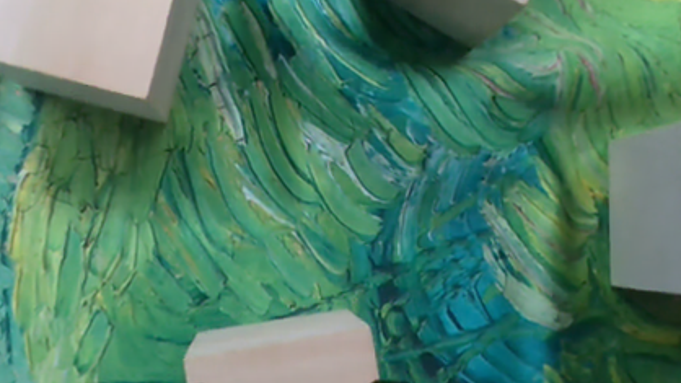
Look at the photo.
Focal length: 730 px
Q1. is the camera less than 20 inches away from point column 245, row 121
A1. yes

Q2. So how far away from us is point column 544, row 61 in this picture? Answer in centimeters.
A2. Somewhere near 28 centimeters.

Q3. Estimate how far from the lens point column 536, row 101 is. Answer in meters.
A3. Roughly 0.28 meters.

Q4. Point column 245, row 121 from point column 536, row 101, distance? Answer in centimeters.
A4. 11 centimeters

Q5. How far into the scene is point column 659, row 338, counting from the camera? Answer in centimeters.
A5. Approximately 30 centimeters.

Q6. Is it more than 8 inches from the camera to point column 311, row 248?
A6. yes

